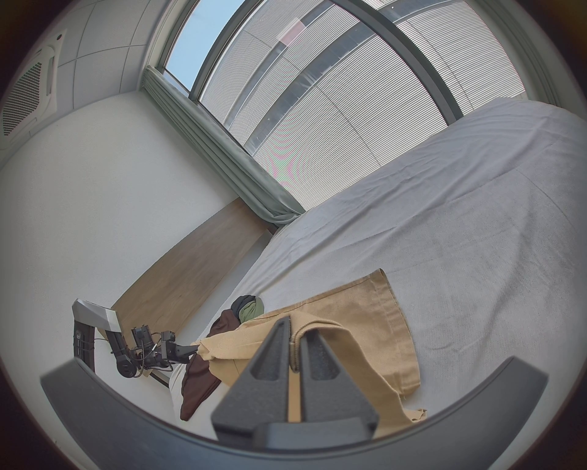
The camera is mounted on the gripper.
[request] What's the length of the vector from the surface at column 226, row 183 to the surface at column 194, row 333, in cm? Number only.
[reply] 124.8
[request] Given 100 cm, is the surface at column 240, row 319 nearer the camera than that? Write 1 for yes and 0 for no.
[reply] 1
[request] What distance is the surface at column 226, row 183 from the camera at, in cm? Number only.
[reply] 138.0
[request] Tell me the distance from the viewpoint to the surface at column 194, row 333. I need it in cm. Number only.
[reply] 75.7
